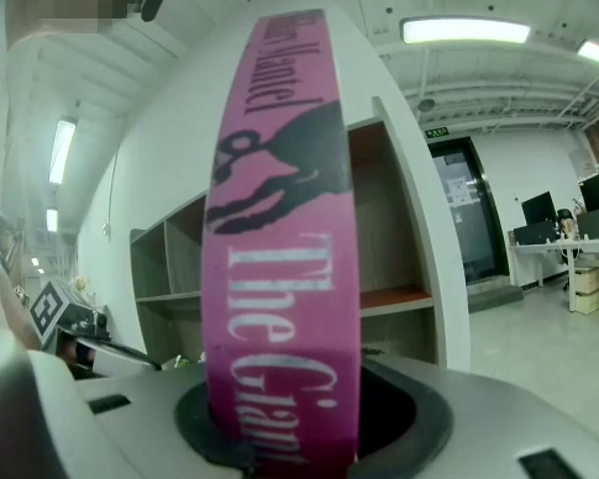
1. From the camera, how far is the spot at pixel x=403, y=177?
It's 238 millimetres away.
2. From the camera, how far is the spot at pixel x=421, y=274?
It's 250 millimetres away.
3. From the camera, how far is the spot at pixel x=267, y=351?
It's 58 millimetres away.
4. From the camera, how far is the spot at pixel x=444, y=330?
It's 192 millimetres away.
5. From the camera, how far is the spot at pixel x=478, y=287?
It's 2039 millimetres away.
